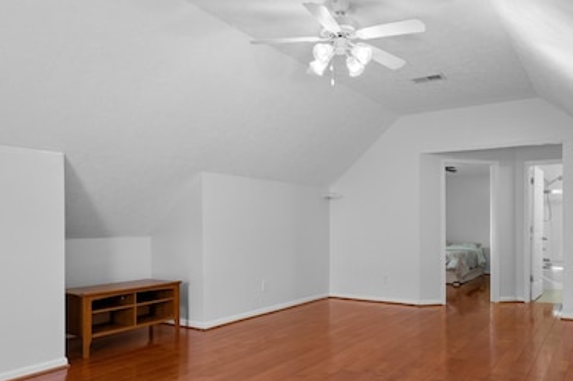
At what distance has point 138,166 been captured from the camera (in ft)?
15.5

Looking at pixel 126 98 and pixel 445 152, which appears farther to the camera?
pixel 445 152

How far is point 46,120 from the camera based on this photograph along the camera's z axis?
3736 millimetres

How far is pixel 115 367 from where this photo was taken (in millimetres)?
3998

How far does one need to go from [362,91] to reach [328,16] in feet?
8.99

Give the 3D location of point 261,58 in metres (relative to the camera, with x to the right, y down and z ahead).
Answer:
(-0.20, -1.13, 4.41)

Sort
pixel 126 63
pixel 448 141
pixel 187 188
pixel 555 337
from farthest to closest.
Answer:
pixel 448 141 > pixel 187 188 > pixel 555 337 > pixel 126 63

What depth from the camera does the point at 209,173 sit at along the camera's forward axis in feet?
17.9

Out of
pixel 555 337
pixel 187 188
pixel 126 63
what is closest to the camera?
pixel 126 63

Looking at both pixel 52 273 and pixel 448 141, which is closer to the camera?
pixel 52 273

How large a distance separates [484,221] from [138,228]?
775 centimetres

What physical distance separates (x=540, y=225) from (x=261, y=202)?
4.77 m

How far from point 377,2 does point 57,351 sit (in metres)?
3.64

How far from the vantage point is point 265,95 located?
4.88 m

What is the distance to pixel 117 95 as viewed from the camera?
12.6 ft

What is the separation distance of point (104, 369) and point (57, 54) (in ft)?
7.85

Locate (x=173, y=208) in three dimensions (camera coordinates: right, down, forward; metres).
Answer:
(-1.24, 0.22, 5.58)

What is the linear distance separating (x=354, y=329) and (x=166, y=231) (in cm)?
240

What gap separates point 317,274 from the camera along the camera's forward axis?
7.17 m

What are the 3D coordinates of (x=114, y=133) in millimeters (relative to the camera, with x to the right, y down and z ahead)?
(-1396, -447, 4205)

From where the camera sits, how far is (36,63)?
3.30 metres

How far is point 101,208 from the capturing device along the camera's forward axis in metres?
4.97

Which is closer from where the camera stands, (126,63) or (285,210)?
(126,63)
